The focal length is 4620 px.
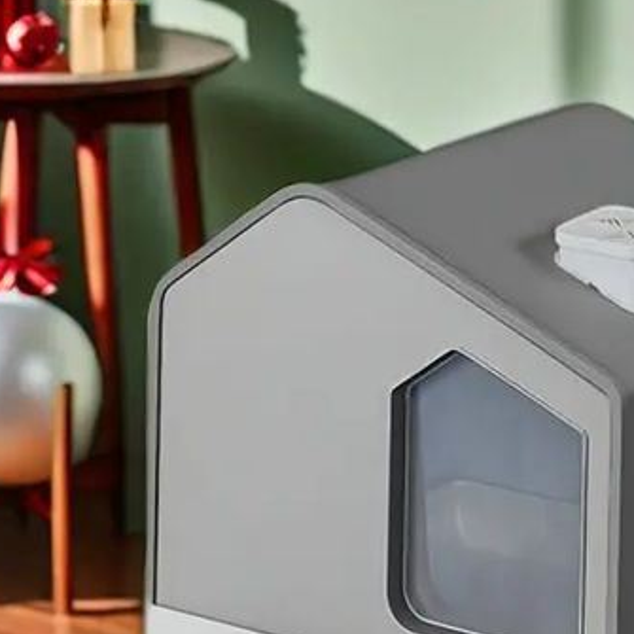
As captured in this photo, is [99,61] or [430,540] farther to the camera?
[99,61]

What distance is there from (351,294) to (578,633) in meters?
0.38

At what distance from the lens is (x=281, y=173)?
5.67 meters

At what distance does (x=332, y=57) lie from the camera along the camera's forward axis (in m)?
5.56

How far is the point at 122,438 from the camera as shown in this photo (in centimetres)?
571

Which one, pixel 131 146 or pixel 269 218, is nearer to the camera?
pixel 269 218

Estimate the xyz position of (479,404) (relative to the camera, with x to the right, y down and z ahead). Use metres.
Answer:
(0.15, 0.08, 4.22)

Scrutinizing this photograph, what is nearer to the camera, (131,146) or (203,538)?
(203,538)

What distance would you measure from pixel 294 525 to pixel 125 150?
1.58 metres

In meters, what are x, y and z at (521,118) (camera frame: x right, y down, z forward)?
(0.23, -0.23, 5.24)

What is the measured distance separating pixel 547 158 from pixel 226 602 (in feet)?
1.84

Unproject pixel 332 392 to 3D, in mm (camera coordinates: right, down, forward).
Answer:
(14, 70, 4297)

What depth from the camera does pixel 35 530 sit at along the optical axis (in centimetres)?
576

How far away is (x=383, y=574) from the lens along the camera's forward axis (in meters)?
4.30

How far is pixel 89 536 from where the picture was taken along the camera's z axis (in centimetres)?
573

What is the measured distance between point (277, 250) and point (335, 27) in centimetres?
125

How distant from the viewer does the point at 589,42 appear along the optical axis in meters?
5.21

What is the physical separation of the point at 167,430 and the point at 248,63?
126 centimetres

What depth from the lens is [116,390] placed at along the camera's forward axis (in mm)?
5585

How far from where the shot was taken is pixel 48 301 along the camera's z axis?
579 cm

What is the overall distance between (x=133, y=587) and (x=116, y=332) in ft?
1.13
